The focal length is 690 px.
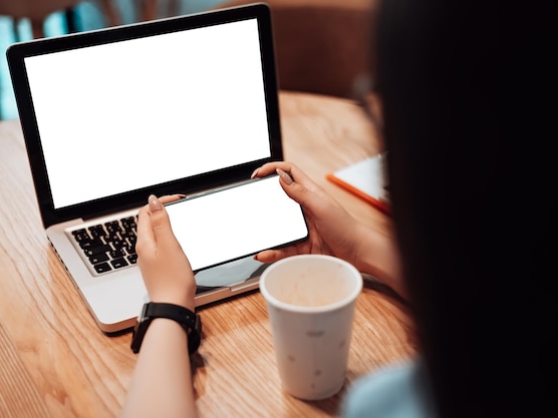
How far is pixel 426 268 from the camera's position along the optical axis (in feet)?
1.23

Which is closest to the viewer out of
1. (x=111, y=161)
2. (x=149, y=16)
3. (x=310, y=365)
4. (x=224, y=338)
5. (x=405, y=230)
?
(x=405, y=230)

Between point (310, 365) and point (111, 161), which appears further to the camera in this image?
point (111, 161)

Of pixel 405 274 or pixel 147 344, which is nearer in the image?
pixel 405 274

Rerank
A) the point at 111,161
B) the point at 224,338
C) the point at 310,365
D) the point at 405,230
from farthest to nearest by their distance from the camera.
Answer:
the point at 111,161 → the point at 224,338 → the point at 310,365 → the point at 405,230

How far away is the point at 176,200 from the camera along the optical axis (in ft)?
2.85

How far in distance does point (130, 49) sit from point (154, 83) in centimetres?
5

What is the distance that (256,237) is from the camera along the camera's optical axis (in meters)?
0.87

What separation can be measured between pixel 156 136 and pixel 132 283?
229 mm

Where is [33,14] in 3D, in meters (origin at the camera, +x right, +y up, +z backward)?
(-0.92, 0.73, -2.59)

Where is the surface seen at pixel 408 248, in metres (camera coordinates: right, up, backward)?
(0.07, -0.02, -0.38)

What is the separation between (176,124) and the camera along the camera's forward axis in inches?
38.5

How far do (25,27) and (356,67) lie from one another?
264 centimetres

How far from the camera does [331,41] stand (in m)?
1.62

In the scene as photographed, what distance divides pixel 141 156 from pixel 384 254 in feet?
1.20

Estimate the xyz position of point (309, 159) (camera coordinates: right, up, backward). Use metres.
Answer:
(0.05, 0.08, -1.18)

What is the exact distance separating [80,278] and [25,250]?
0.15 m

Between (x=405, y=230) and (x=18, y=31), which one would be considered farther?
(x=18, y=31)

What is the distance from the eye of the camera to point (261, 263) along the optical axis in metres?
0.88

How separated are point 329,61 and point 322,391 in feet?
3.61

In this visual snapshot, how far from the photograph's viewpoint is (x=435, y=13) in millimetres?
304

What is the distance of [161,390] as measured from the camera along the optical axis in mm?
660

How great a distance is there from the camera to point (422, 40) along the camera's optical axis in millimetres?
313
